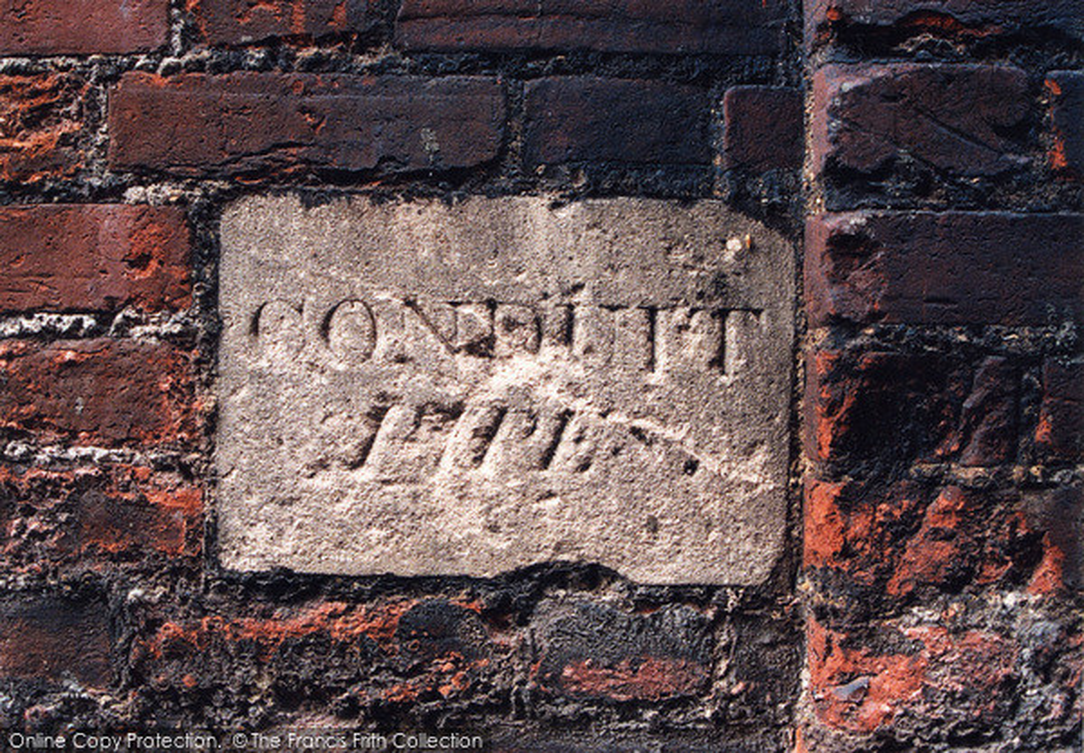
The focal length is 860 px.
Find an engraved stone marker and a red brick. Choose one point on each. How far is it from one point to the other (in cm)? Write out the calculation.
Engraved stone marker: pixel (504, 387), depth ~ 49.4 cm
Red brick: pixel (304, 123), depth ~ 49.4 cm
Gap in the image plane ~ 19.0 cm
Depth gap = 49.4 - 49.4 = 0.0 cm
Total distance = sqrt(gap in the image plane**2 + depth gap**2) = sqrt(19.0**2 + 0.0**2) = 19.0 cm
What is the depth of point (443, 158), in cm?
49.4
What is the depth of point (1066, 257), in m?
0.446
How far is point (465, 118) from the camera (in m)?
0.493
